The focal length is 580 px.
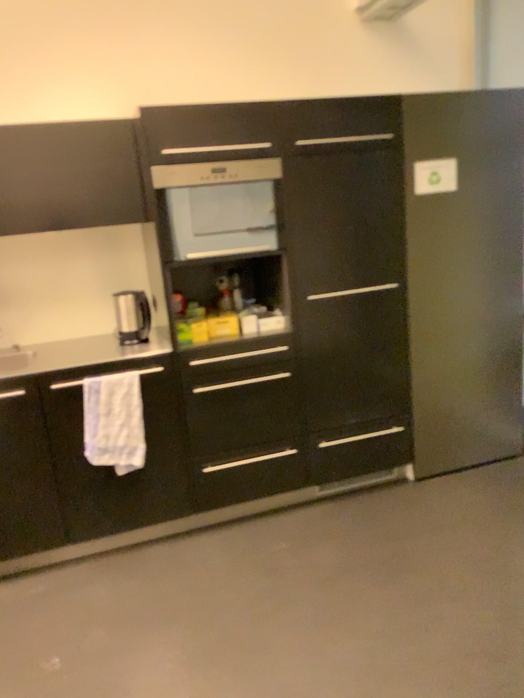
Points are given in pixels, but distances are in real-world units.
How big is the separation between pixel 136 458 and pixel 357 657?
1.16 metres

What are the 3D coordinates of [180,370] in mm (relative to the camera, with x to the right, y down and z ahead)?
(-347, 127, 2475)

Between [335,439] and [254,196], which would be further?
[335,439]

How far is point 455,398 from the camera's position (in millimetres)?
2916

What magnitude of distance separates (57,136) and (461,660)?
244 centimetres

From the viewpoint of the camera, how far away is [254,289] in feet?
9.38

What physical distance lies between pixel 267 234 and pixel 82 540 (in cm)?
156

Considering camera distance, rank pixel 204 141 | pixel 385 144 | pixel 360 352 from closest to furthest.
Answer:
1. pixel 204 141
2. pixel 385 144
3. pixel 360 352

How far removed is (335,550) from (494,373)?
4.11ft

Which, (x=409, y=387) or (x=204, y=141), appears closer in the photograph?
(x=204, y=141)

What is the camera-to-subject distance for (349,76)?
9.98ft

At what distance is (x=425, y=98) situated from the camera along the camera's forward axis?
256cm

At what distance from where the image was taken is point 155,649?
198cm

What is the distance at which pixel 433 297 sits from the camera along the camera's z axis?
2.76 m

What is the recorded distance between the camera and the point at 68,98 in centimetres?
270

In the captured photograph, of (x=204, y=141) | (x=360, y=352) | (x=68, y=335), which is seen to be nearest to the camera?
(x=204, y=141)

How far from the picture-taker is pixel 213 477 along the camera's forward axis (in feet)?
8.62

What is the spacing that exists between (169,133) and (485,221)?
1.54m

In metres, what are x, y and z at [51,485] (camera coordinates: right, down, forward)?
(-0.88, 0.61, 2.42)

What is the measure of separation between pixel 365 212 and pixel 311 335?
0.60 meters

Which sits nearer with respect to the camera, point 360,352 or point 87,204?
point 87,204

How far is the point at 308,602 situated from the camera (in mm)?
2137

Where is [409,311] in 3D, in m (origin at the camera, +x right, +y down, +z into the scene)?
(0.71, -0.15, 2.74)
